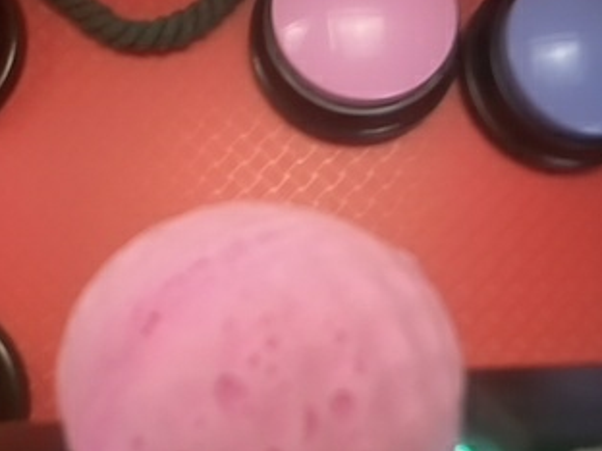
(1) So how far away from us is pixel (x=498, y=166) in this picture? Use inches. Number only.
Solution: 10.6
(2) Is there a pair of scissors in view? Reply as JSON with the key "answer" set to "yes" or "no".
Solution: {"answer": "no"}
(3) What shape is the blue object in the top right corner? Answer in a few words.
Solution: Round, like a dome
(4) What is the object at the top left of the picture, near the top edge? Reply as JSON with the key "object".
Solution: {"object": "dark rope"}
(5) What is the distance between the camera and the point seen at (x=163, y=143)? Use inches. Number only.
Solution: 10.3
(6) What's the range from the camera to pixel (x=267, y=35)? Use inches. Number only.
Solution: 9.6
